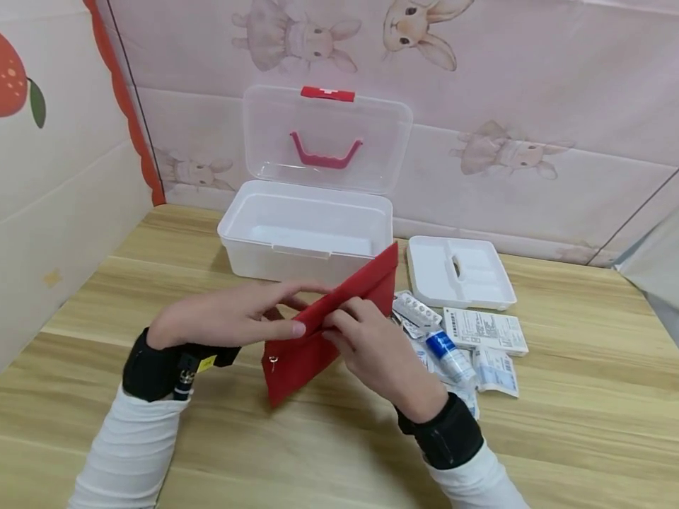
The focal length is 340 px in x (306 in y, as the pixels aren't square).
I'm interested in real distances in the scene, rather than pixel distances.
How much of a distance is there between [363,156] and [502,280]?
352 millimetres

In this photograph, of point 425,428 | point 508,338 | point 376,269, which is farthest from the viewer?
point 508,338

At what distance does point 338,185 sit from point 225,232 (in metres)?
0.237

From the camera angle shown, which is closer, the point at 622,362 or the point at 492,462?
the point at 492,462

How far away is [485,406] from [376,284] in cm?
24.4

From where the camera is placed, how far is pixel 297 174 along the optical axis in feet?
2.116

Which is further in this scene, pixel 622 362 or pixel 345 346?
pixel 622 362

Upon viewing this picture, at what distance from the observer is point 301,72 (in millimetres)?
542

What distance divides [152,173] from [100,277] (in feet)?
0.822

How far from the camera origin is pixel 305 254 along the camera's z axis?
51.7 cm

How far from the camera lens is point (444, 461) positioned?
0.316m

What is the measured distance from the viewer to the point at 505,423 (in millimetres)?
460

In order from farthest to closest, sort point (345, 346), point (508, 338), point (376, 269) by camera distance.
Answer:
point (508, 338), point (376, 269), point (345, 346)

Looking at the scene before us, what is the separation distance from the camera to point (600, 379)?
51.8 centimetres

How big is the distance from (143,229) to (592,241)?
884mm

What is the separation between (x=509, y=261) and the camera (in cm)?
70.4

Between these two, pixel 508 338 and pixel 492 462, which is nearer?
pixel 492 462

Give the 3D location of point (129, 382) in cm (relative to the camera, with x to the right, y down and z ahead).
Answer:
(-18.4, 12.4, 29.1)

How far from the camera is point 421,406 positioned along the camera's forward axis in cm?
32.1

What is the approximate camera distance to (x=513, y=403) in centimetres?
48.4

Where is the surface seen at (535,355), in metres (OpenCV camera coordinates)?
(0.304, 0.174, 0.537)

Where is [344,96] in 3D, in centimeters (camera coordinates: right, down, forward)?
(0.7, -26.5, 51.6)

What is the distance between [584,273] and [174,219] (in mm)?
846
